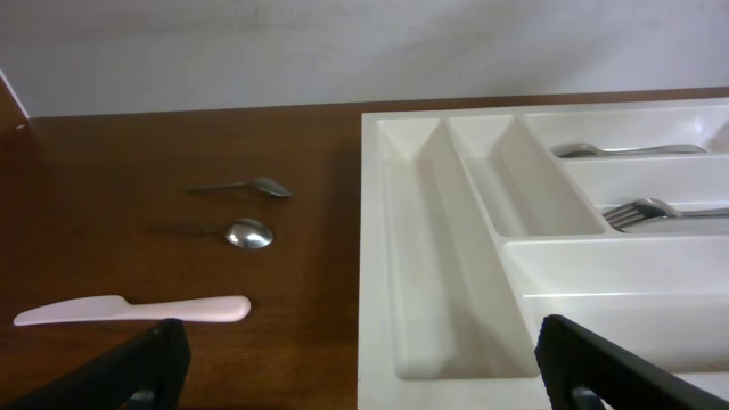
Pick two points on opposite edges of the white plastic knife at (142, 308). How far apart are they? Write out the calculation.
Real span ≈ 17.5 cm
Edge pixels: (26, 311), (249, 307)
Span in pixels = √((249 - 26)² + (311 - 307)²) = 223 px
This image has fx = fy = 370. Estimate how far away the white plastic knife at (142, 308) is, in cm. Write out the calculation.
Distance = focal length × real span / span in pixels = 370 × 17.5 / 223 = 29.0 cm
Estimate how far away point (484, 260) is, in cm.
25.6
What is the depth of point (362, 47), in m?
0.529
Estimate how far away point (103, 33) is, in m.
0.520
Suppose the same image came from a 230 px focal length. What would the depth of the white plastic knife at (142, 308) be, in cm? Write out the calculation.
Distance = focal length × real span / span in pixels = 230 × 17.5 / 223 = 18.0 cm
